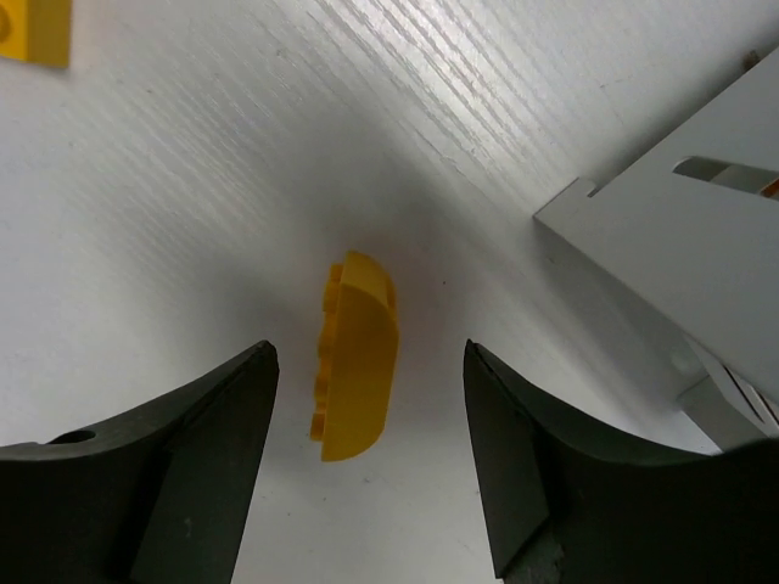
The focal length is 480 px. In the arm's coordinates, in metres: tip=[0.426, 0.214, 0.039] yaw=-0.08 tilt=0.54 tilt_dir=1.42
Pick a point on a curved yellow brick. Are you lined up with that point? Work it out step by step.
Curved yellow brick: at (359, 366)
Going straight down, the gripper lands at: (369, 352)
Offset right in the image ≈ -0.003 m
Offset up in the image ≈ -0.001 m
Image right, in the arm's axes = (cos(yaw), sin(yaw)) = (cos(-0.08), sin(-0.08)) = (0.997, -0.080)
Image up, in the arm's axes = (-sin(yaw), cos(yaw)) = (0.080, 0.997)
Move = offset right × image right + offset up × image up = -0.003 × (0.997, -0.080) + (-0.001) × (0.080, 0.997) = (-0.003, -0.001) m
Target = tip + move = (0.426, 0.214) + (-0.003, -0.001) = (0.423, 0.213) m
Length of the move = √((-0.003)² + (-0.001)²) = 0.003 m
Lined up (within 0.02 m)? 0.003 < 0.02, so yes
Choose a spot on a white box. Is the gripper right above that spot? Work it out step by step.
White box: at (682, 232)
Going straight down, the gripper lands at: (369, 352)
Offset right in the image ≈ 0.066 m
Offset up in the image ≈ 0.046 m
Image right, in the arm's axes = (cos(yaw), sin(yaw)) = (cos(-0.08), sin(-0.08)) = (0.997, -0.080)
Image up, in the arm's axes = (-sin(yaw), cos(yaw)) = (0.080, 0.997)
Move = offset right × image right + offset up × image up = 0.066 × (0.997, -0.080) + 0.046 × (0.080, 0.997) = (0.069, 0.041) m
Target = tip + move = (0.426, 0.214) + (0.069, 0.041) = (0.495, 0.255) m
Length of the move = √(0.069² + 0.041²) = 0.080 m
Lined up (within 0.02 m)? 0.080 ≥ 0.02, so no
